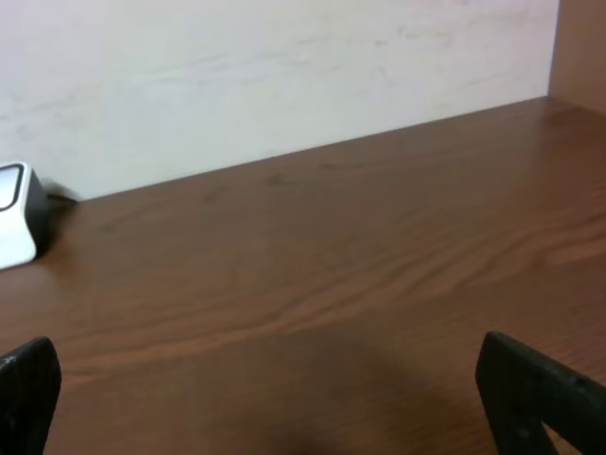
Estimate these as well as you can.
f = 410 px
[request] Check which of the spot at pixel (x=600, y=431) and the spot at pixel (x=240, y=273) is farther from the camera.
[reply] The spot at pixel (x=240, y=273) is the farther one.
[request] I want to know how far the spot at pixel (x=600, y=431) is from the spot at pixel (x=568, y=235). Roughly is fine.
[reply] About 0.36 meters apart.
[request] Tell me the distance between the spot at pixel (x=179, y=58) and the spot at pixel (x=465, y=68). Roughly is fine.
[reply] My estimate is 0.40 meters.
